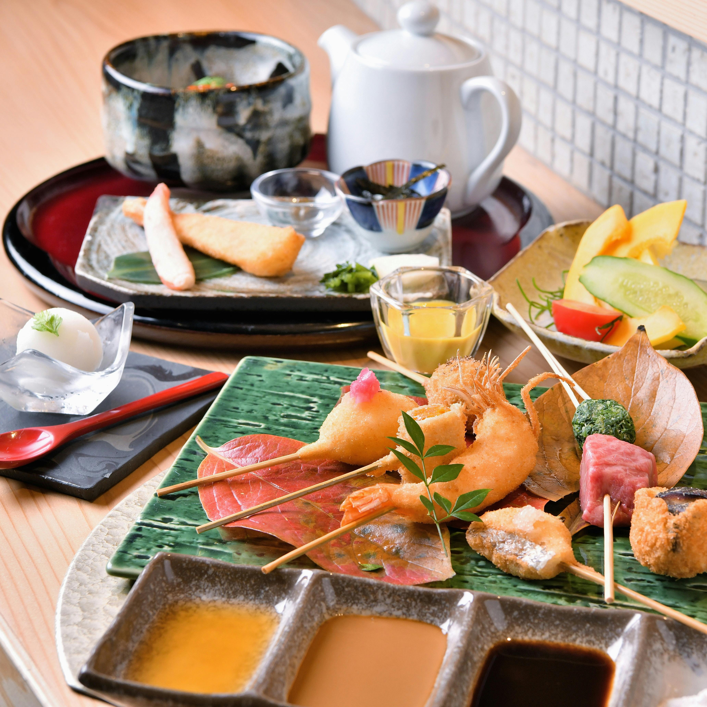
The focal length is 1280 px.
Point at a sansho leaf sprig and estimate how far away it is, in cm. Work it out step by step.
Pixel: (436, 477)
Opposite edges: (401, 411), (469, 521)
Size in the image = sqrt((469 - 401)**2 + (521 - 411)**2) = 129 px
Real size ~ 4.9 cm
Distance = focal length * real size / size in the image = 1280 * 4.9 / 129 = 48.6 cm
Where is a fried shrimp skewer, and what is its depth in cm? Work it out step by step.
Pixel: (479, 460)
Opposite edges: (343, 522), (556, 375)
Size in the image = sqrt((556 - 343)**2 + (522 - 375)**2) = 259 px
Real size ~ 10.1 cm
Distance = focal length * real size / size in the image = 1280 * 10.1 / 259 = 49.9 cm
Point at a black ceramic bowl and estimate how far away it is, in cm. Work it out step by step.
Pixel: (206, 114)
Opposite edges: (104, 111), (310, 105)
Size in the image = sqrt((310 - 104)**2 + (111 - 105)**2) = 206 px
Real size ~ 12.3 cm
Distance = focal length * real size / size in the image = 1280 * 12.3 / 206 = 76.4 cm
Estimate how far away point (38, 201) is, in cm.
77.5
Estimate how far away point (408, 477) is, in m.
0.49
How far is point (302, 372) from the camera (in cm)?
59.4
